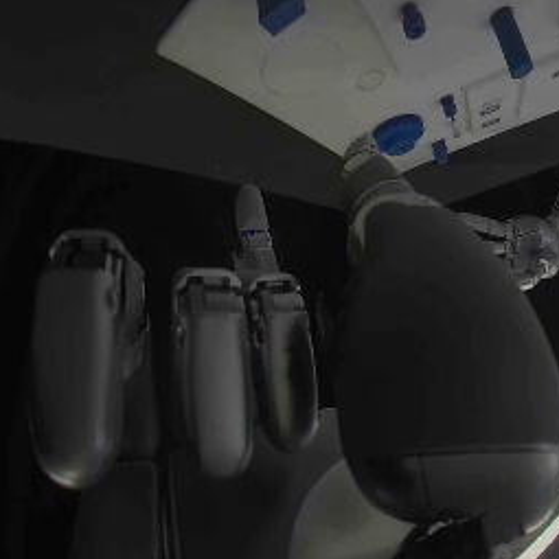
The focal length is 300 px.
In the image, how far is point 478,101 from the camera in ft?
0.773

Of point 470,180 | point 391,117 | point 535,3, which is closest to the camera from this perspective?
point 535,3

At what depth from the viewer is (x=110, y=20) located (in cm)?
13.0

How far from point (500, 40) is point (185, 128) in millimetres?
257

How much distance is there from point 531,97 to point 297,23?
0.290 meters

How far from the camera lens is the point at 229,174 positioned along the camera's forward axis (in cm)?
34.6

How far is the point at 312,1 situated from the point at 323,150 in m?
0.191

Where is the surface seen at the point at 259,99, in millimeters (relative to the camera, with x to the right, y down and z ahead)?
(-18, -115, 219)

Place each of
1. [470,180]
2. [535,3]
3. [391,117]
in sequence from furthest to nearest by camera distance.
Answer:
[470,180] → [391,117] → [535,3]

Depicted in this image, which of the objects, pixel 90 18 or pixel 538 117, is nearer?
pixel 90 18

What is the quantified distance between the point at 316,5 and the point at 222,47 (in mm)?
63

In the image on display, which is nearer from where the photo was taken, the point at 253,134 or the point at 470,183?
the point at 253,134

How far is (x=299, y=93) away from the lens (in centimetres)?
21.8

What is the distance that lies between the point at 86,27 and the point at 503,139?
51.5 centimetres

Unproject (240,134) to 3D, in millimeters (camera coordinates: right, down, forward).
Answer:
(-40, -111, 271)

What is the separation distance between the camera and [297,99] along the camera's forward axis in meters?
0.226

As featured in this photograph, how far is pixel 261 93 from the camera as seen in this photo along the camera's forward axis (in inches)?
8.34

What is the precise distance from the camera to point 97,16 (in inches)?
4.92

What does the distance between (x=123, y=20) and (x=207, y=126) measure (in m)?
0.119

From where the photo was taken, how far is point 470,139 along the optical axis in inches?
13.24

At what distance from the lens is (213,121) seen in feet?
0.806

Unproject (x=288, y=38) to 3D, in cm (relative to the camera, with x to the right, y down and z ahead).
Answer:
(0.3, -12.3, 16.3)

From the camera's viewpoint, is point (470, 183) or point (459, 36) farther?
point (470, 183)
